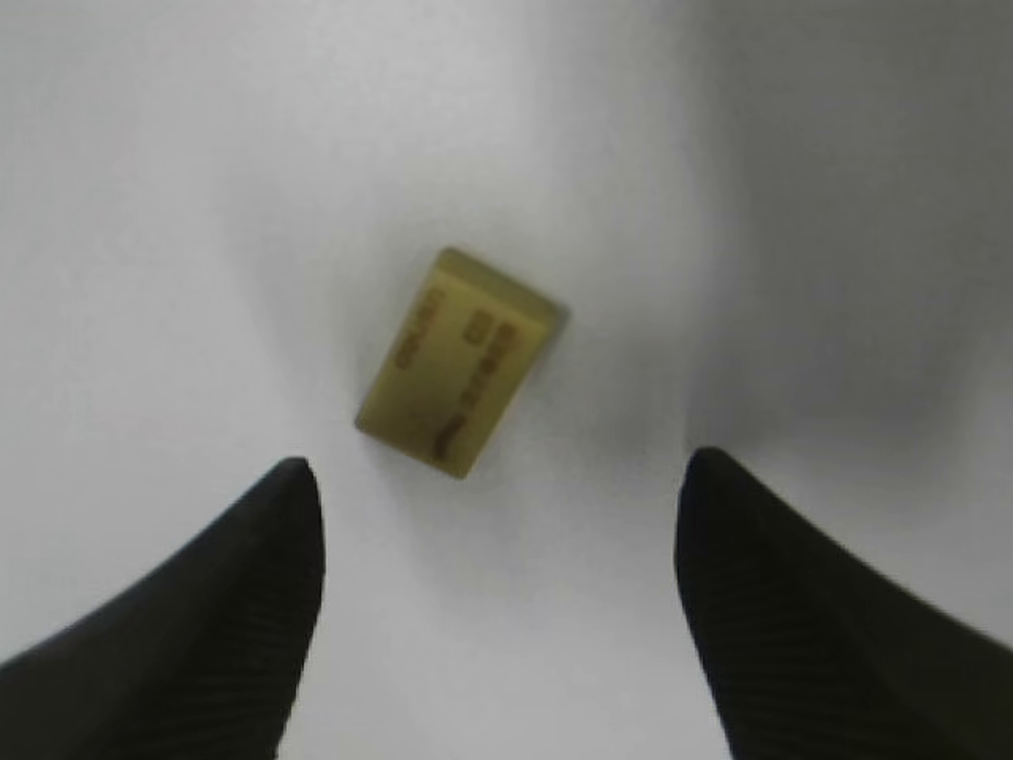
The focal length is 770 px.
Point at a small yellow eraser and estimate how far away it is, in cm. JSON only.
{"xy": [461, 358], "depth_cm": 11.8}
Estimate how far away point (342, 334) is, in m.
0.121
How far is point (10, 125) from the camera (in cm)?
11.3
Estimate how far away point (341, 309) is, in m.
0.120
